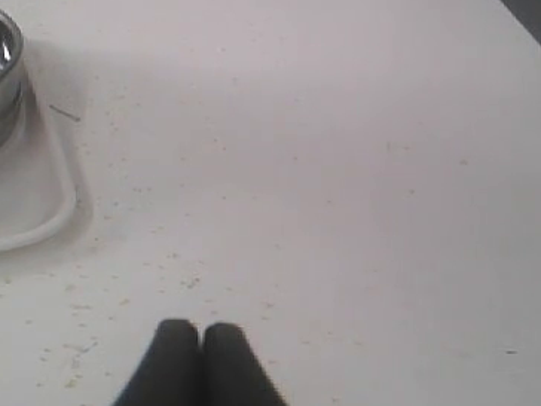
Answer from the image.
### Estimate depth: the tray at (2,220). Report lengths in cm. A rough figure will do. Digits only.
38

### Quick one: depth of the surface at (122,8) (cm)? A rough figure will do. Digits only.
60

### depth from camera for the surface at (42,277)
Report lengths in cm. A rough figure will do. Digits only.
35

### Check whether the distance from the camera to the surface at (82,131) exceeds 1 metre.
no

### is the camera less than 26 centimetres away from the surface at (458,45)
no

